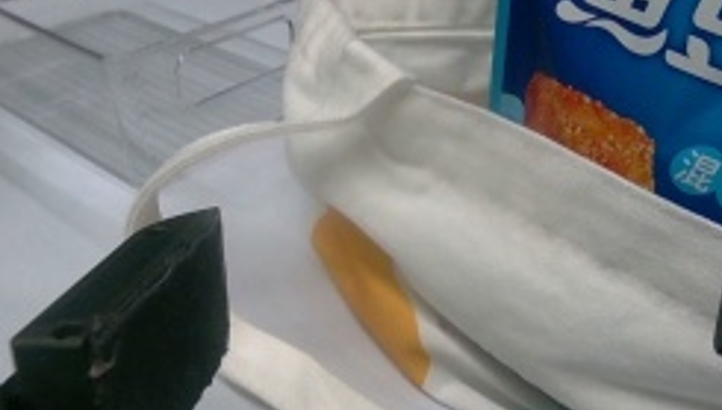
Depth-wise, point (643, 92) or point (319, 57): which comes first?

point (643, 92)

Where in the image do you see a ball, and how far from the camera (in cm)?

can't see any ball

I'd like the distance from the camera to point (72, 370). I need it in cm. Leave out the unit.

6.3

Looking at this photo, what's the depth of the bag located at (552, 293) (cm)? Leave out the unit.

17.8

